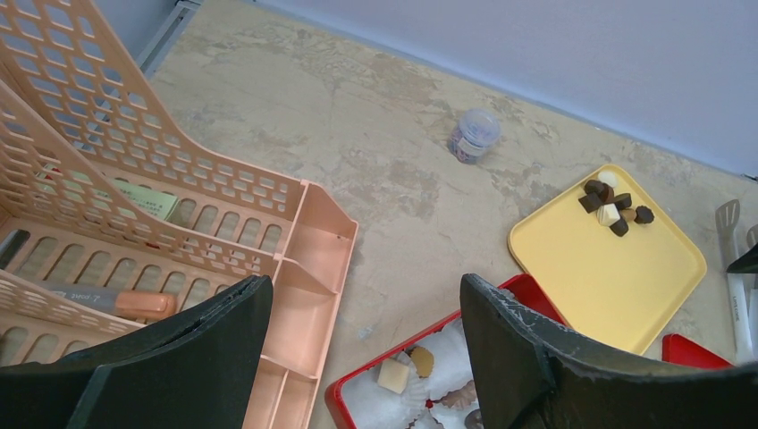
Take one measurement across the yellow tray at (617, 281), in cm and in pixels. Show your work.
Real size ~ 22.2 cm
Opposite edges: (555, 198), (666, 323)
Size in pixels = sqrt((666 - 555)**2 + (323 - 198)**2) = 167 px
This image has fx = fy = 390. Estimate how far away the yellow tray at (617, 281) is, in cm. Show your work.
Distance = focal length * real size / size in pixels = 390 * 22.2 / 167 = 51.8 cm
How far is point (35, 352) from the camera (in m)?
0.317
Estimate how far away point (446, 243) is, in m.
0.485
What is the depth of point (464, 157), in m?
0.551
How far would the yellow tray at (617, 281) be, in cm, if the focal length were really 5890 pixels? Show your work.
Distance = focal length * real size / size in pixels = 5890 * 22.2 / 167 = 783.0 cm
